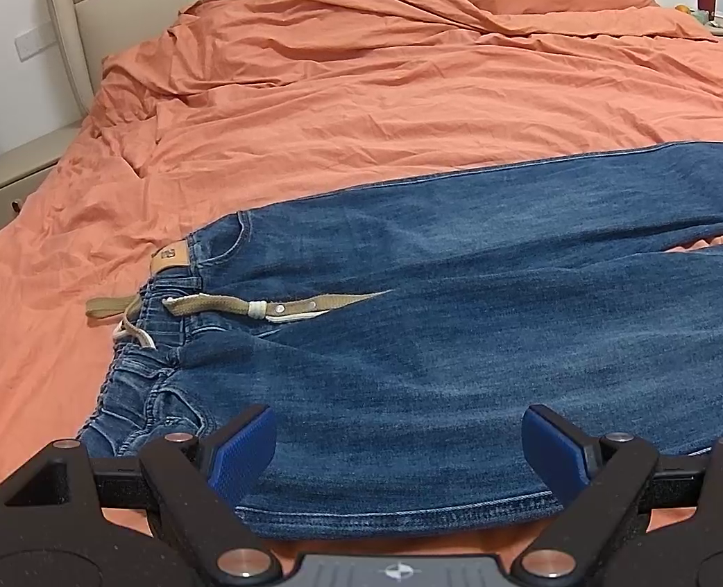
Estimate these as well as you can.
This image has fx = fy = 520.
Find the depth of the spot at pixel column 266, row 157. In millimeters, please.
Roughly 704 mm.
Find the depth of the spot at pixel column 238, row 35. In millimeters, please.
Roughly 1081 mm.
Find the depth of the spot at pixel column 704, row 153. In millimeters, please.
Roughly 574 mm.
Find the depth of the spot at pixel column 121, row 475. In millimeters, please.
Roughly 87 mm.
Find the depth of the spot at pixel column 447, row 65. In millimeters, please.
Roughly 926 mm.
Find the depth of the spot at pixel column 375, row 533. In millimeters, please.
Roughly 290 mm.
